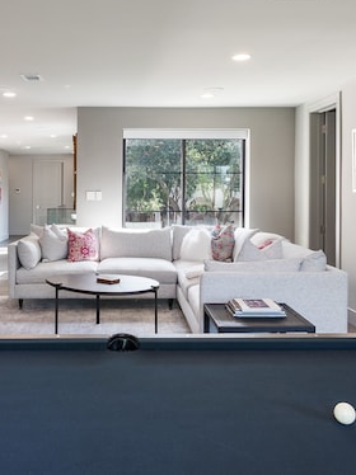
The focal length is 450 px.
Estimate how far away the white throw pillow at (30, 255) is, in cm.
501.2
